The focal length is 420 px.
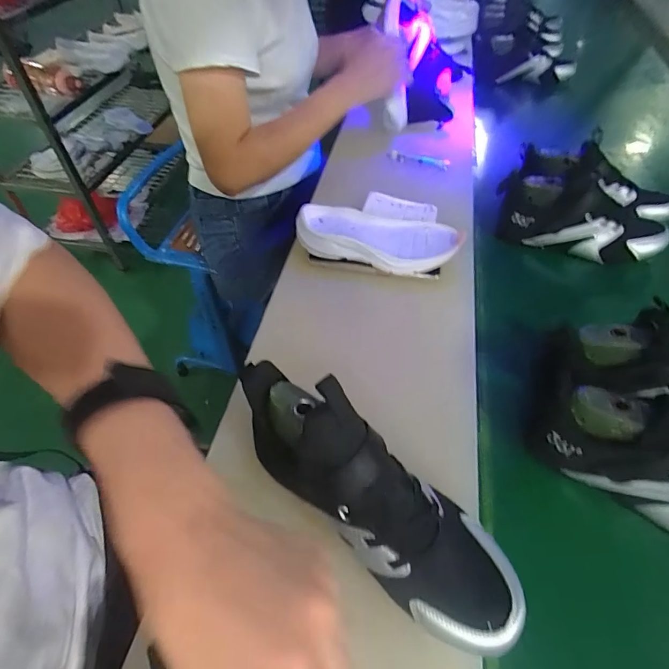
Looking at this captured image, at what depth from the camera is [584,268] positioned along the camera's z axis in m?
0.617

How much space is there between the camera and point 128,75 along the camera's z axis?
5.349ft

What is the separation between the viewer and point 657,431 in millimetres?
344

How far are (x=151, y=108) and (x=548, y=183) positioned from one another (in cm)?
161.9

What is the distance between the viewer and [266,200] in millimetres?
782

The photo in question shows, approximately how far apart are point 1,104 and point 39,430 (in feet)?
4.185

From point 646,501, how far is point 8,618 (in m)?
0.511

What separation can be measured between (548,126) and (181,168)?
4.288 ft

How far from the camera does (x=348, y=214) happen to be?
538 mm

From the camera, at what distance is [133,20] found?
1.452 m

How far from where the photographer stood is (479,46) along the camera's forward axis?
3.493ft

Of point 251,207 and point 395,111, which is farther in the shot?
point 251,207

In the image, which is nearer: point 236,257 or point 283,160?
point 283,160

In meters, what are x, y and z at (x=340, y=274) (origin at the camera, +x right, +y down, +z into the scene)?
(0.007, -0.076, 0.526)

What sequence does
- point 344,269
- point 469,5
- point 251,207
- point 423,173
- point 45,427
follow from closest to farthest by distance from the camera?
point 45,427, point 344,269, point 423,173, point 251,207, point 469,5

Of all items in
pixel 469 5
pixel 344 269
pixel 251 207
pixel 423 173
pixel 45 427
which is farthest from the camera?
pixel 469 5

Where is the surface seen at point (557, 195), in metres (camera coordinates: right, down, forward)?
(0.310, -0.193, 0.584)

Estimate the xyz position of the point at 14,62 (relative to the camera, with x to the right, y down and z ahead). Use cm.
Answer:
(-86.2, -73.2, 113.1)

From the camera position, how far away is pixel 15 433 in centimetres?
36.8

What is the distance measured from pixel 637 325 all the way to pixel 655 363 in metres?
0.039

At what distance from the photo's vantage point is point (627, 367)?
0.418m

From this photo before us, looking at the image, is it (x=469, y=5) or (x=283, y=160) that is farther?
(x=469, y=5)

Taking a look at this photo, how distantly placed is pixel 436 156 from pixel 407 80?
124mm
